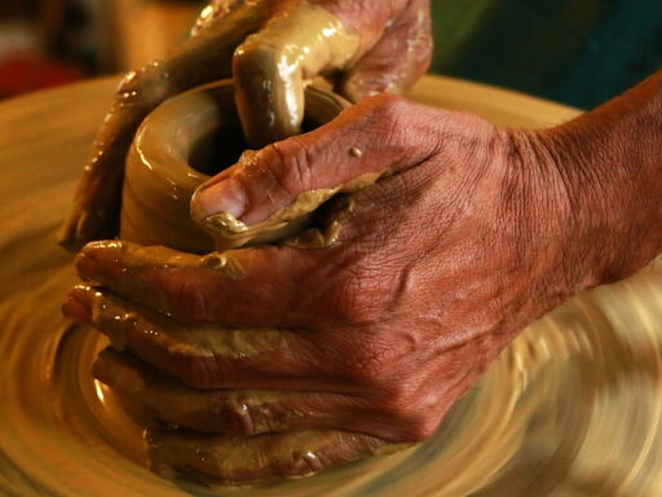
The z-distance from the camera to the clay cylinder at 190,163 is 64.4 cm.
